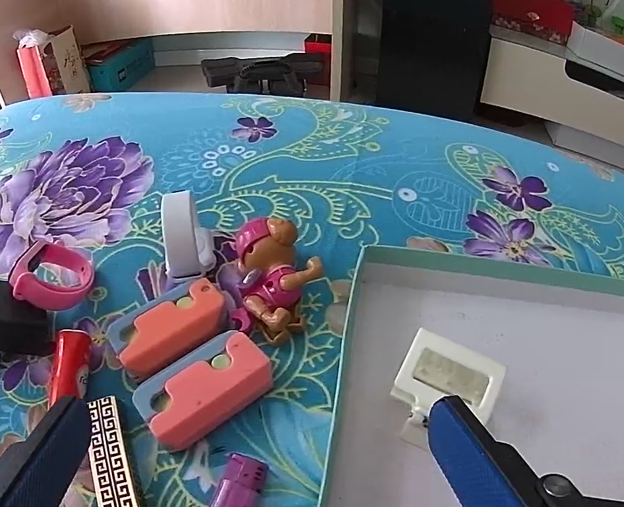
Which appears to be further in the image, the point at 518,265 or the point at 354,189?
the point at 354,189

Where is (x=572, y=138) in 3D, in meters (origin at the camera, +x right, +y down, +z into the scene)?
(0.958, -0.428, 1.238)

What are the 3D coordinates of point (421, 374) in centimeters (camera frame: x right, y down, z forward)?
(5.4, 5.7, 18.9)

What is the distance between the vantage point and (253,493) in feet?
0.525

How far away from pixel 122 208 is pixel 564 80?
1.335 metres

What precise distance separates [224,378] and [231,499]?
0.199 feet

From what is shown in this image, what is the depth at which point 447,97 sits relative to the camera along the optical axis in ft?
3.933

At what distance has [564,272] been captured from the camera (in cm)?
23.3

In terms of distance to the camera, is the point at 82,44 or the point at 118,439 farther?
the point at 82,44

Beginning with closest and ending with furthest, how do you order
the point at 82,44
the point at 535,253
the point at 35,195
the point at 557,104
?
the point at 535,253 → the point at 35,195 → the point at 557,104 → the point at 82,44

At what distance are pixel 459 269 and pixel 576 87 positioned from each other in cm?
125.4

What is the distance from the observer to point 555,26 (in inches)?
42.53

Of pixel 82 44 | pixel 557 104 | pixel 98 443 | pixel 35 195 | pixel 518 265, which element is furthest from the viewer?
pixel 82 44

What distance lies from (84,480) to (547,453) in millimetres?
247

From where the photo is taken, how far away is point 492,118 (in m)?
1.338

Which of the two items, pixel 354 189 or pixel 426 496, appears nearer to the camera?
pixel 426 496

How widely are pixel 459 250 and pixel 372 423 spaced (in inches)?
5.79

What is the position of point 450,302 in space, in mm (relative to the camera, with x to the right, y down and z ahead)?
(88, 30, 250)

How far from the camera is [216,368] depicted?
19.9cm

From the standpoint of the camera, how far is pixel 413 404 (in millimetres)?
185

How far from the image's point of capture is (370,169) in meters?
0.340

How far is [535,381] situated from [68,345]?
0.880ft

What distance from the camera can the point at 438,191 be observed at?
325 mm
